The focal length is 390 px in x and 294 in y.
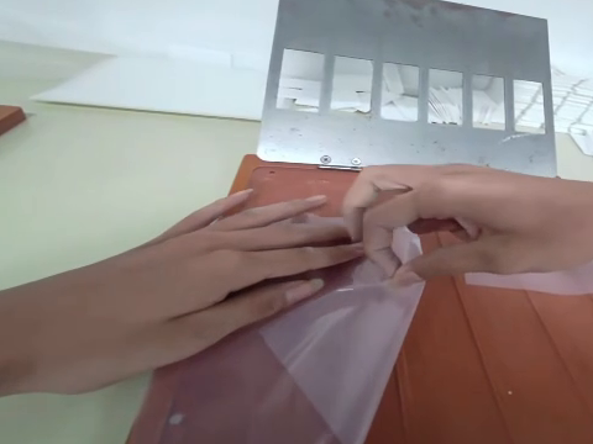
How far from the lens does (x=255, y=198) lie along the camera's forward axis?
0.994 ft

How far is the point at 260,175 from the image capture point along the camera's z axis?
1.063 feet

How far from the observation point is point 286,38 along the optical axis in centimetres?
33.0

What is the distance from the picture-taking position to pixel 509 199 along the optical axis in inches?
6.11

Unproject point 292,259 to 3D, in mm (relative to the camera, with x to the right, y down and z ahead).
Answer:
(-1, 26, 223)

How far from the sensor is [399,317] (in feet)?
0.700

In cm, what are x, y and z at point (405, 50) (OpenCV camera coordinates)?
(9.9, -21.7, 33.1)

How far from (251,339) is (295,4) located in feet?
1.179

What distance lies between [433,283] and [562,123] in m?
0.421

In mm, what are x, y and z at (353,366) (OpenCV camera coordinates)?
(28, 88, 199)

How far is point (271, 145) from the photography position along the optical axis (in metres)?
0.333

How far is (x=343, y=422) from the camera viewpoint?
0.602 feet

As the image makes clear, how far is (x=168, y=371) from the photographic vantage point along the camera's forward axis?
20.4 centimetres

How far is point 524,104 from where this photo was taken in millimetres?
444

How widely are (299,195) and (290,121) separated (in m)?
0.090

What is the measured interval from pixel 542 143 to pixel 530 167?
0.038 metres

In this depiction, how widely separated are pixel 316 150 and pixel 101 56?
1.295 ft
